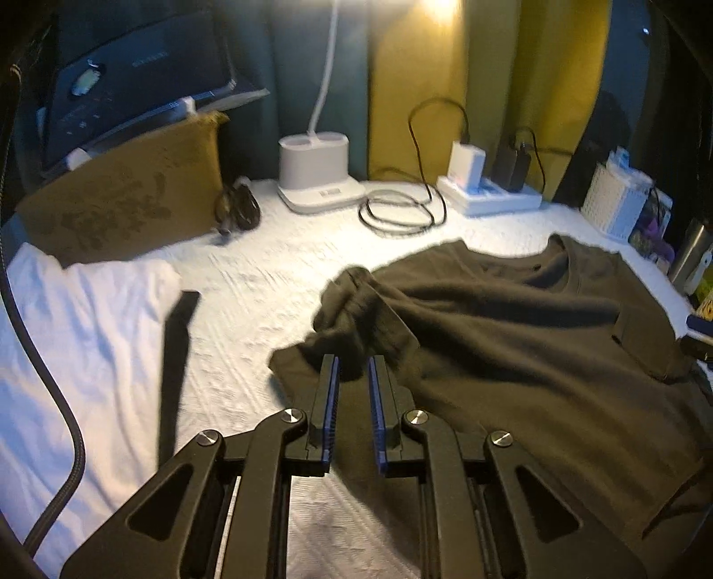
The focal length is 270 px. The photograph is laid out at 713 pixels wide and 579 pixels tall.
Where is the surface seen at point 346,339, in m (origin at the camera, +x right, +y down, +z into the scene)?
(-0.005, 0.025, 0.157)

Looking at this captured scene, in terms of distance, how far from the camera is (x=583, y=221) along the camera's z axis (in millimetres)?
372

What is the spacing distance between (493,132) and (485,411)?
1.274ft

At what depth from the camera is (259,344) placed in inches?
7.29

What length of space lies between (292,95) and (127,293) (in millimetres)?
291

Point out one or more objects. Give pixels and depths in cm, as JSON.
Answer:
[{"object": "T-shirt", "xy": [513, 339], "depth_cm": 18.0}]

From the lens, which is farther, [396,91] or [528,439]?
[396,91]

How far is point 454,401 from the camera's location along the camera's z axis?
15.1 cm

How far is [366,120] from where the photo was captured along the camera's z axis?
31.3 centimetres

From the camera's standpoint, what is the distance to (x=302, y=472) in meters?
0.064

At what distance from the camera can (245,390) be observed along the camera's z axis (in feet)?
0.526

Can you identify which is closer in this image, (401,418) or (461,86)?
(401,418)

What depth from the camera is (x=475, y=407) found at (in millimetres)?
149

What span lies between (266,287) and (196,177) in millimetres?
138

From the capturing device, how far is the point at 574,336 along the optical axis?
19.1 cm

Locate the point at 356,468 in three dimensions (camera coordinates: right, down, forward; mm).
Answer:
(1, 93, 128)

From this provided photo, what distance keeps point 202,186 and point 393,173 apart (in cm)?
27.2

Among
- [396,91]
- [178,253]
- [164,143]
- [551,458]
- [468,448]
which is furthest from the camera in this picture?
[396,91]
